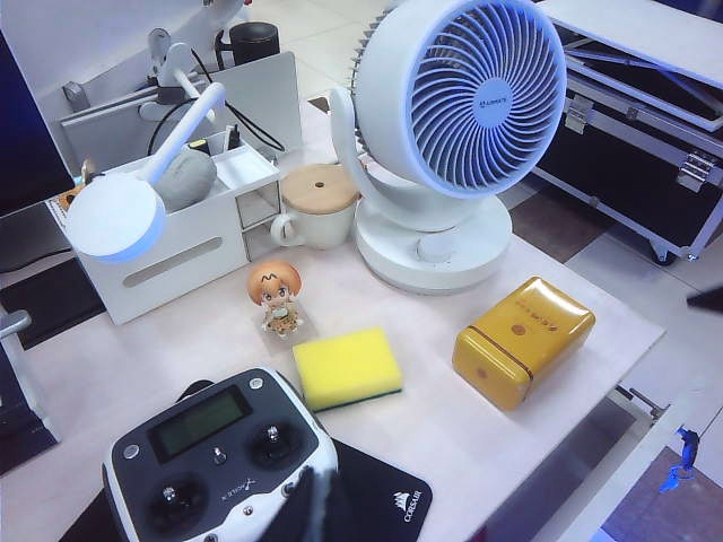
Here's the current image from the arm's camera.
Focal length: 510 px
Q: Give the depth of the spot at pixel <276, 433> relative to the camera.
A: Approximately 0.444 m
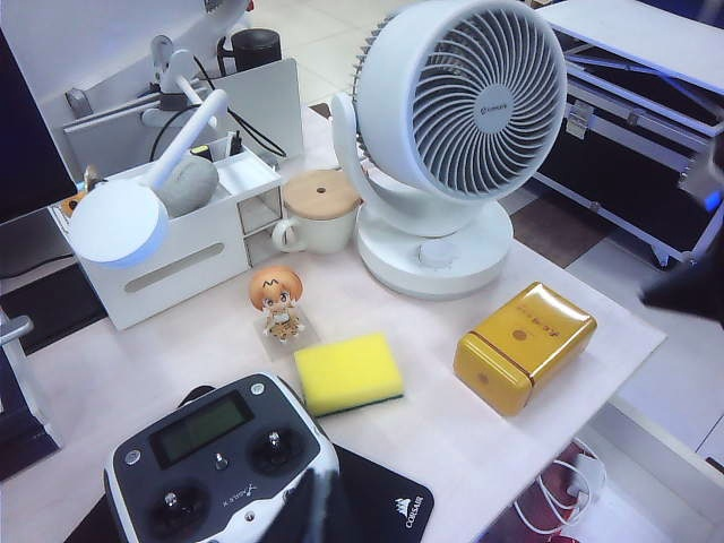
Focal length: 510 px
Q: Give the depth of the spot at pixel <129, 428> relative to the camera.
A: Approximately 0.518 m
